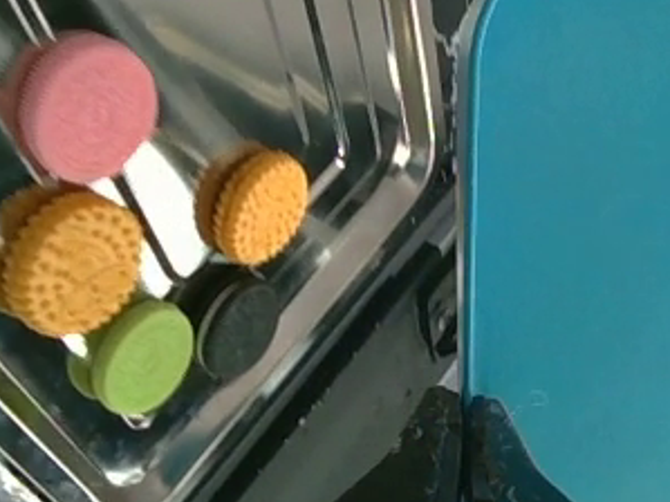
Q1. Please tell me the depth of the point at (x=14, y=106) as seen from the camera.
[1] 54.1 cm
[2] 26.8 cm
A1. [2]

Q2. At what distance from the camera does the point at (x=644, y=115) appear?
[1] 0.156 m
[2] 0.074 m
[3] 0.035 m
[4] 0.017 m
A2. [1]

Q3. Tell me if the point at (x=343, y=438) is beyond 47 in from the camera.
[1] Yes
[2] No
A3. [2]

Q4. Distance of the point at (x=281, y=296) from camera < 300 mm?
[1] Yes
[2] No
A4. [2]

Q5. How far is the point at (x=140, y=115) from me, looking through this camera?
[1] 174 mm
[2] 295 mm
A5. [2]

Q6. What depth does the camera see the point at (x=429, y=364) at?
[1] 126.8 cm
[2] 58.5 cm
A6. [2]

